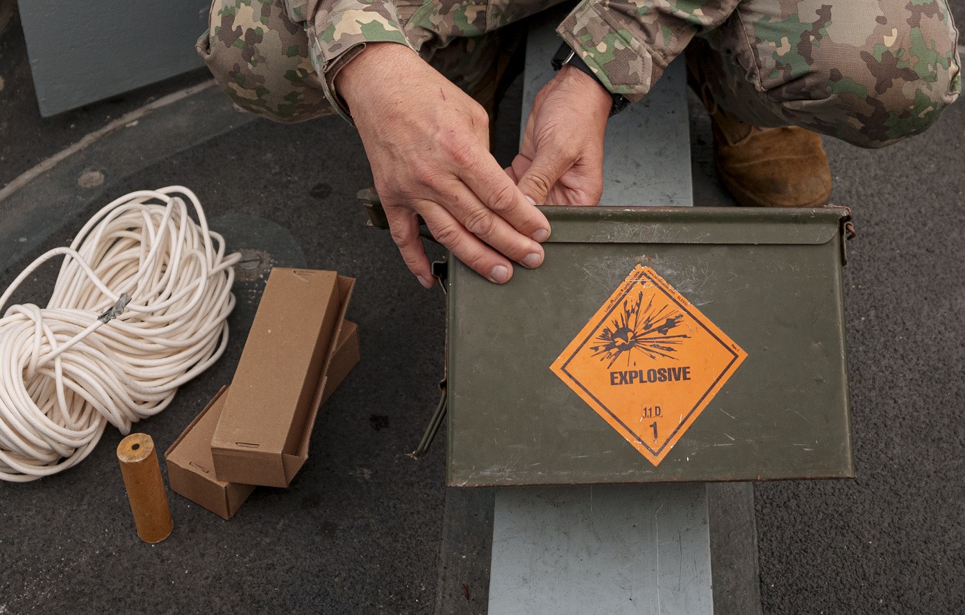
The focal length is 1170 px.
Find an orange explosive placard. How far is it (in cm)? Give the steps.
Pixel: (648, 363)
Edge pixels: (639, 265), (658, 463)
Span in pixels = √((658 − 639)² + (463 − 265)²) = 199 px
True span ≈ 14.0 cm
Distance from the camera = focal length × true span / span in pixels = 1170 × 14.0 / 199 = 82.3 cm
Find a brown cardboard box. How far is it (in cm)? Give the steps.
Pixel: (279, 377)
Edge pixels: (244, 481), (316, 272)
Span in pixels = √((316 − 244)² + (481 − 272)²) = 221 px
True span ≈ 18.9 cm
Distance from the camera = focal length × true span / span in pixels = 1170 × 18.9 / 221 = 100.1 cm
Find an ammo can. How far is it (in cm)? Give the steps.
Pixel: (655, 351)
Edge pixels: (449, 383), (843, 322)
Span in pixels = √((843 − 449)² + (383 − 322)²) = 399 px
True span ≈ 28.0 cm
Distance from the camera = focal length × true span / span in pixels = 1170 × 28.0 / 399 = 82.1 cm
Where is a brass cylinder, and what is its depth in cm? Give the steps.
Pixel: (145, 488)
Edge pixels: (132, 433), (158, 542)
Span in pixels = √((158 − 132)² + (542 − 433)²) = 112 px
True span ≈ 9.0 cm
Distance from the camera = focal length × true span / span in pixels = 1170 × 9.0 / 112 = 94.0 cm
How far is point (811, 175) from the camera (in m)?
1.145
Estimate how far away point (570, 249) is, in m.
0.830
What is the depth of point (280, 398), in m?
0.976
